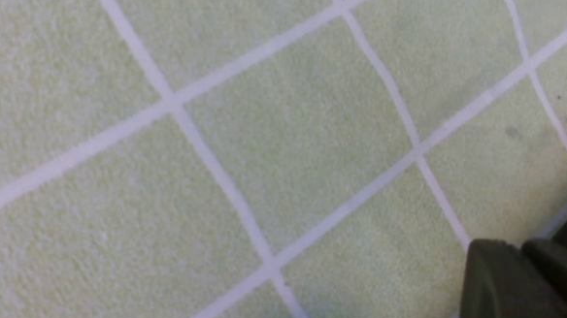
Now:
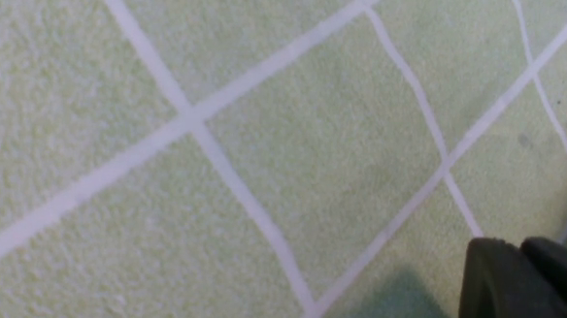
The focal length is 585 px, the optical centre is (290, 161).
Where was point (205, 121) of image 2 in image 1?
[184, 105]
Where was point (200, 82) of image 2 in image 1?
[182, 74]
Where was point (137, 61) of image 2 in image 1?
[130, 57]
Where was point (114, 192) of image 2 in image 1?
[104, 156]
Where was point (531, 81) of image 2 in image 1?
[526, 77]
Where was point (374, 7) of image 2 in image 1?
[351, 10]
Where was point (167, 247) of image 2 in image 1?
[144, 200]
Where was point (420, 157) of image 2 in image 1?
[390, 142]
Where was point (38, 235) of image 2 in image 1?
[45, 183]
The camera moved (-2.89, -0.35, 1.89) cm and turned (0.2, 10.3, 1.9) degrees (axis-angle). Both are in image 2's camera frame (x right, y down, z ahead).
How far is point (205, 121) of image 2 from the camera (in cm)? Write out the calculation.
In image 1: (184, 105)
Lens distortion: small
Without the rotation = (184, 105) rotated by (-0.2, -10.3, -1.9) degrees = (69, 110)
Disparity in x = 69 - 205 = -136 px
Pixels from centre = 69 - 290 = -221 px
Depth = (focal length · move right - pixels from centre · move ahead) / disparity = (585 · (-2.89) - (-221) · 1.89) / (-136) = (-1690.65 - (-417.69)) / (-136) = -1272.96 / (-136) = 9.4 cm
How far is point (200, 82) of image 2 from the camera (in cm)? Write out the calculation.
In image 1: (182, 74)
Lens distortion: small
Without the rotation = (182, 74) rotated by (-0.2, -10.3, -1.9) degrees = (65, 77)
Disparity in x = 65 - 200 = -135 px
Pixels from centre = 65 - 290 = -225 px
Depth = (focal length · move right - pixels from centre · move ahead) / disparity = (585 · (-2.89) - (-225) · 1.89) / (-135) = (-1690.65 - (-425.25)) / (-135) = -1265.4 / (-135) = 9.4 cm
